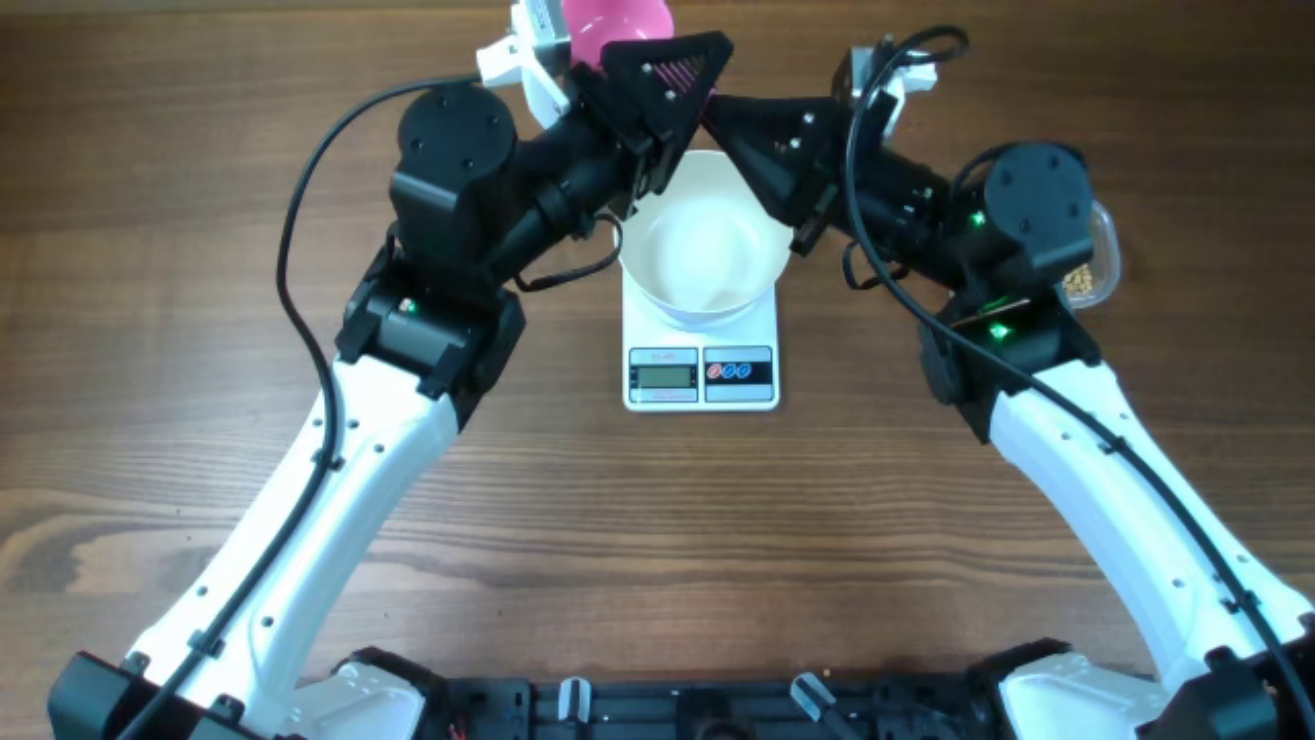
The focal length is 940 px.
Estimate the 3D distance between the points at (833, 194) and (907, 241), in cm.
5.7
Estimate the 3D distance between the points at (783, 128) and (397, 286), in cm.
26.0
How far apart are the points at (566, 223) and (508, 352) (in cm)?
8.2
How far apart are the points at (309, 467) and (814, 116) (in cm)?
35.2
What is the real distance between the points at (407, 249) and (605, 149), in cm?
12.6
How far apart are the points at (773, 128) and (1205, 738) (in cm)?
39.8
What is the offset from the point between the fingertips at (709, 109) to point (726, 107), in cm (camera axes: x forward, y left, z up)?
-0.6, -1.0, 0.0
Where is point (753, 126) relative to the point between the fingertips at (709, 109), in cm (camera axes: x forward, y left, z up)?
0.8, -2.8, -0.8
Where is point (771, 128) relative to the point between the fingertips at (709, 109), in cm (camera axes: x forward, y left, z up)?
0.8, -3.9, -0.9
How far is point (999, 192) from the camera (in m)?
0.48
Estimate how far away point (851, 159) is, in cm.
52.6
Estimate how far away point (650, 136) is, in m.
0.52
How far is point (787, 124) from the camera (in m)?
0.59
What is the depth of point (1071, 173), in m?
0.49
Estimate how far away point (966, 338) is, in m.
0.55
